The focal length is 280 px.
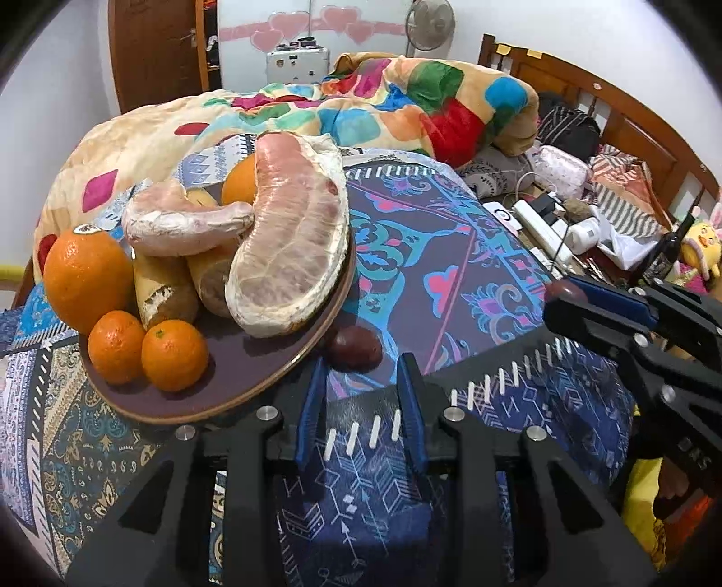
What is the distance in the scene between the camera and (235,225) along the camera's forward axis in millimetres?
107

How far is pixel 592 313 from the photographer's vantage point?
0.278 feet

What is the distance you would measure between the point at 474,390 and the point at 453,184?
198 millimetres

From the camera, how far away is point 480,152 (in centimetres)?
49.6

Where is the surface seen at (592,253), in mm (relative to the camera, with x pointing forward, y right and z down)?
(508, 572, -95)

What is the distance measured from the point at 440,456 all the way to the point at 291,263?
95mm

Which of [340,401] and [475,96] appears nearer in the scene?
[340,401]

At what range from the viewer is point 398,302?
15.6 cm

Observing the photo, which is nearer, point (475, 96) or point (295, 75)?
point (475, 96)

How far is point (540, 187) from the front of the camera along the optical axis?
69.8 centimetres

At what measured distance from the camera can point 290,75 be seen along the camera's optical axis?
1184mm

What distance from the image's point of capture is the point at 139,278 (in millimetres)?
112

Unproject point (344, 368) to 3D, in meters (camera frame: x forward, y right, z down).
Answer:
(0.128, -0.008, 0.036)

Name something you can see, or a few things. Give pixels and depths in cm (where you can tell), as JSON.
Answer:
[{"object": "dark purple passion fruit", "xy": [354, 346], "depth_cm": 12.5}, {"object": "wooden headboard", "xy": [613, 118]}, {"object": "brown plate", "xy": [253, 366], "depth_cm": 11.2}]

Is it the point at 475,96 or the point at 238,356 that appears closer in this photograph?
the point at 238,356

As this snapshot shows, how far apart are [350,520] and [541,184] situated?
93.0 centimetres

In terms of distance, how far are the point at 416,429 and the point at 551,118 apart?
3.805 feet

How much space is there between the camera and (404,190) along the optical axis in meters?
0.23
